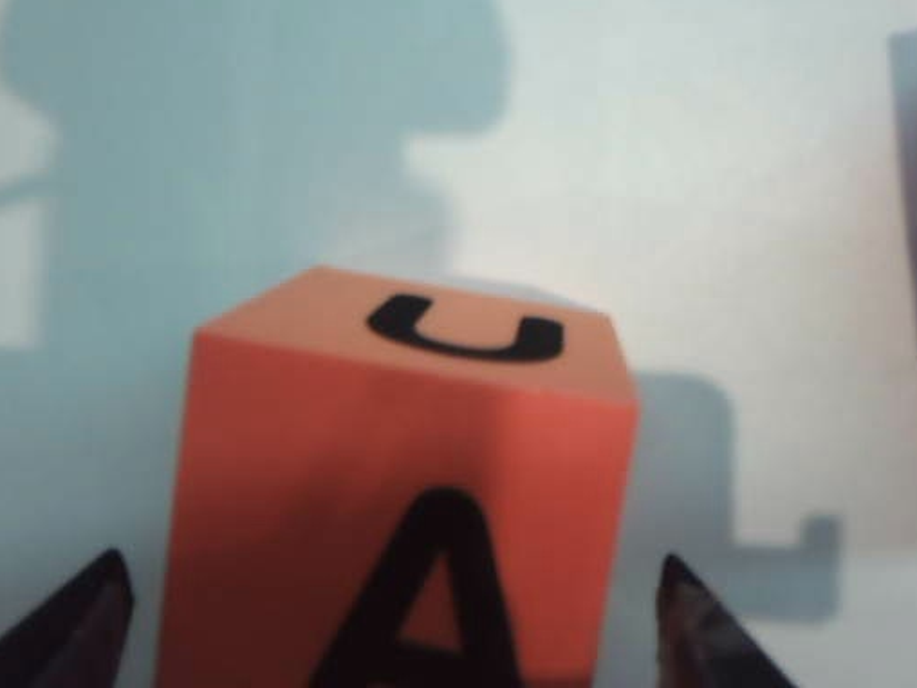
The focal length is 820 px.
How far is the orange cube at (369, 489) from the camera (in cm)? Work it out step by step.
Real size ≈ 5.1 cm
Endpoints: (179, 470), (617, 515)
Size in pixels = √((617 - 179)² + (515 - 470)²) = 440 px
Depth = focal length · real size / size in pixels = 820 · 5.1 / 440 = 9.5 cm
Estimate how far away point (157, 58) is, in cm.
14.3
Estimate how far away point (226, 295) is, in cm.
14.7
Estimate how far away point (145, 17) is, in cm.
14.2
